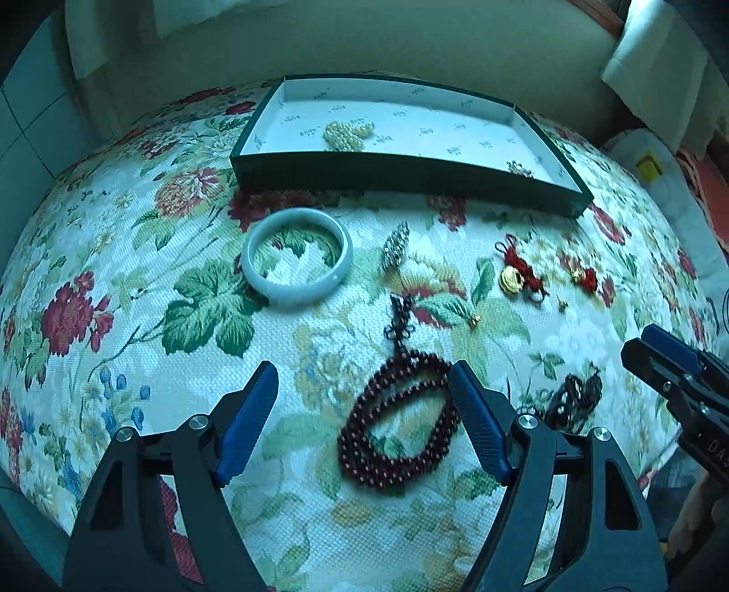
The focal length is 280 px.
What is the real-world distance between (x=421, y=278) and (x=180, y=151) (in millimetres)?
288

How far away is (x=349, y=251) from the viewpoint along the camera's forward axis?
167 millimetres

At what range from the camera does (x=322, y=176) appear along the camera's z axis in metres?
0.195

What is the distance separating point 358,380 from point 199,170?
0.764ft

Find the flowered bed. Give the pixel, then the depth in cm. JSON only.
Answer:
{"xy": [137, 346], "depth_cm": 13.1}

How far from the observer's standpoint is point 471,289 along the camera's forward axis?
172 mm

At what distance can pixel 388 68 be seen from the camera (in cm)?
44.3

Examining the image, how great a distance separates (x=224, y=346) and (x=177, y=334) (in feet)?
0.110

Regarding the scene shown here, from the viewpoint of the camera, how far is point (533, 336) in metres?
0.159

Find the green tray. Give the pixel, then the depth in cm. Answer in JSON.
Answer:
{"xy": [410, 175], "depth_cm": 19.6}

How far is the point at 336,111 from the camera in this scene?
0.279 metres

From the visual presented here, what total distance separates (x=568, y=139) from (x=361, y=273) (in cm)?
59.1

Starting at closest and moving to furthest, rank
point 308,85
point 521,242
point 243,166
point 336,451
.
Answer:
point 336,451
point 243,166
point 521,242
point 308,85

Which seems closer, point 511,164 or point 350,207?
point 350,207

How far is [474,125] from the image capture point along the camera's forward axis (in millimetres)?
299

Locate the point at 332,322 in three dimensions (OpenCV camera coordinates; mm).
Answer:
(-17, 16, 153)

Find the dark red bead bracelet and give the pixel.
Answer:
(402,428)

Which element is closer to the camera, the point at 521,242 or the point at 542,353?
the point at 542,353

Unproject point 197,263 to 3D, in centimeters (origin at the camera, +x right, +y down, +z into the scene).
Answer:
(-11.2, -2.0, 16.4)

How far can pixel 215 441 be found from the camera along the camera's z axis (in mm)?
67
